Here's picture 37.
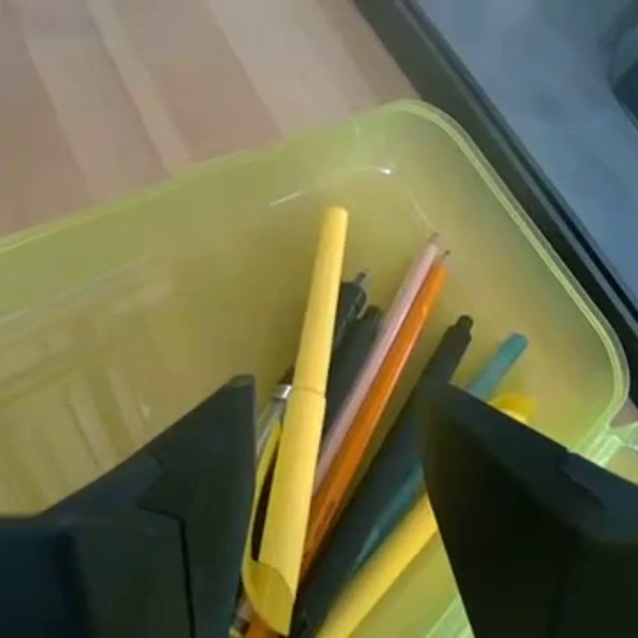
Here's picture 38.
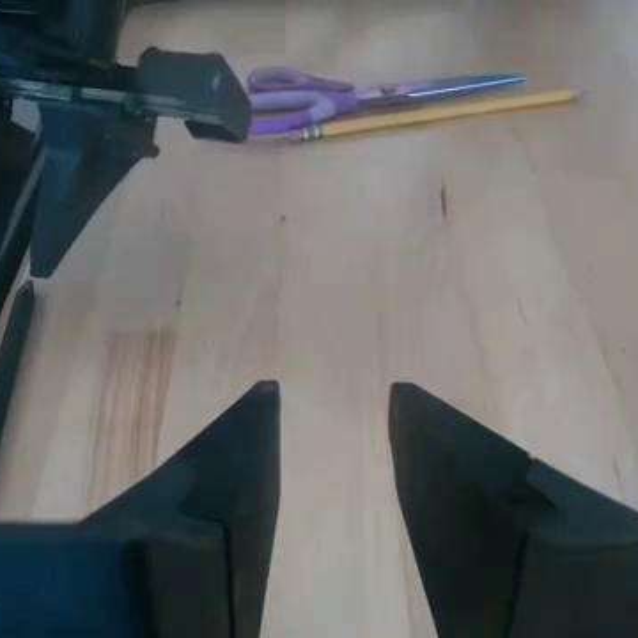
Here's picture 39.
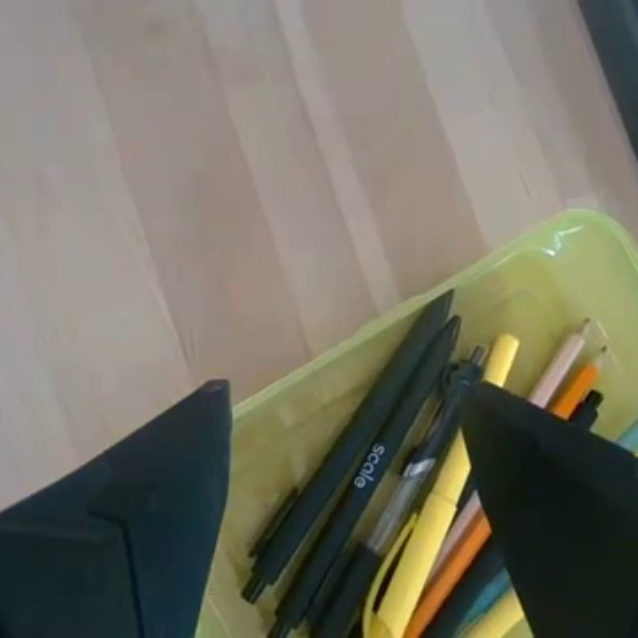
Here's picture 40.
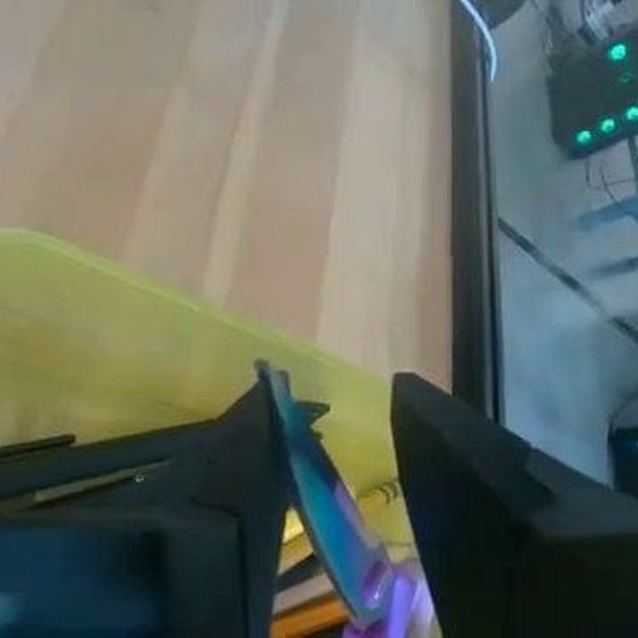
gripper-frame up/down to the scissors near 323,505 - 0.005 m down
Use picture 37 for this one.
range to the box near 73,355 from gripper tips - 0.097 m
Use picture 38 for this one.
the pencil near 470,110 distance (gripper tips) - 0.305 m
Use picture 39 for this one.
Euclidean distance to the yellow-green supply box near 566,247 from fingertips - 0.194 m
